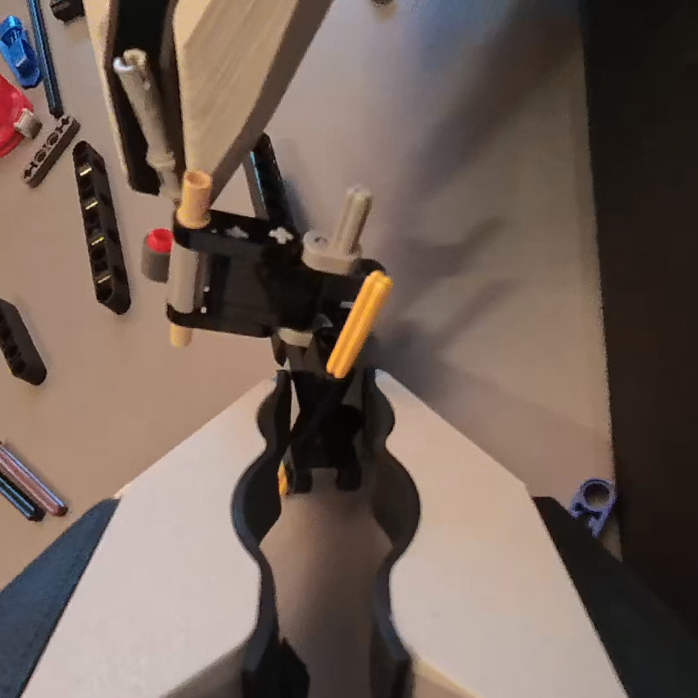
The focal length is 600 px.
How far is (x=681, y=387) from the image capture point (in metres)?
0.117

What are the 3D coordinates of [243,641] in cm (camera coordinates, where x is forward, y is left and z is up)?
(6.6, 1.3, -3.5)

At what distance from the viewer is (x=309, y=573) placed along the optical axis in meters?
0.141

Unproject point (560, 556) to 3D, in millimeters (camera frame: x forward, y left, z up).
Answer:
(81, -29, -30)

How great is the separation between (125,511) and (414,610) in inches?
1.82

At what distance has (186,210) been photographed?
10.9 centimetres

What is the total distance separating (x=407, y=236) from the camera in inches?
6.74

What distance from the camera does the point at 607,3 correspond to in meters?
0.163

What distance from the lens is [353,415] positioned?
0.453 feet

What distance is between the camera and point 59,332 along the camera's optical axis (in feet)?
0.666

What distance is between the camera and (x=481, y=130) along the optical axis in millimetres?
177

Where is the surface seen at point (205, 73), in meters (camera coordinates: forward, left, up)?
(0.100, 0.023, 0.041)

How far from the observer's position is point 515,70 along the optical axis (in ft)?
0.594
